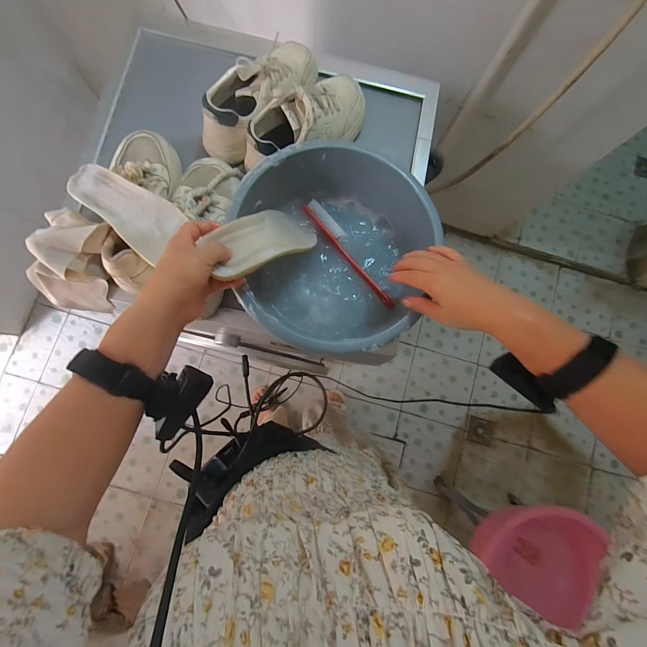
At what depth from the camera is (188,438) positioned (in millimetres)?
1267

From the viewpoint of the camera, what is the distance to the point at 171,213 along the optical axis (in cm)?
41.7

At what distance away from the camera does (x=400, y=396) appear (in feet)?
4.412

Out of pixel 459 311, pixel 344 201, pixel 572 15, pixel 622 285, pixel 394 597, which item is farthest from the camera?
pixel 622 285

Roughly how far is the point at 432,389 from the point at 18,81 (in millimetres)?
2029

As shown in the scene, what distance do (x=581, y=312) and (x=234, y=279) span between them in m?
1.959

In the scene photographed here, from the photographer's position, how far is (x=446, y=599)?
189 millimetres

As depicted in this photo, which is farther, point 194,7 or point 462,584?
point 194,7

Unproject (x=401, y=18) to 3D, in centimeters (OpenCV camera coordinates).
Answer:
(19.7, -77.3, 74.9)

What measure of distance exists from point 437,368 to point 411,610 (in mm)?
1282

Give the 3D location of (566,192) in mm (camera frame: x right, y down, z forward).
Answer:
(1313, -709, 1600)

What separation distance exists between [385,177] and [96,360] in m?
0.425

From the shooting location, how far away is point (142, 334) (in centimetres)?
27.0

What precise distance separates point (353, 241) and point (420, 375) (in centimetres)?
104.3

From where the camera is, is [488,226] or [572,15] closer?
[572,15]

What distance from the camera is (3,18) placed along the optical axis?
964 mm

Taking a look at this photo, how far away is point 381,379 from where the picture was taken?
4.417ft

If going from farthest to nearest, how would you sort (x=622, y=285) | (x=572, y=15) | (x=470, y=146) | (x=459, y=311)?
(x=622, y=285), (x=470, y=146), (x=572, y=15), (x=459, y=311)

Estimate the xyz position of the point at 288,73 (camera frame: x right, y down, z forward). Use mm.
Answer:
(-57, -414, 489)

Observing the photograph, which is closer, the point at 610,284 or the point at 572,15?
the point at 572,15

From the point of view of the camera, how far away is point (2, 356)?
1.246 meters

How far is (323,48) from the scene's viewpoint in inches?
31.80

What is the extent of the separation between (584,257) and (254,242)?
1917 mm
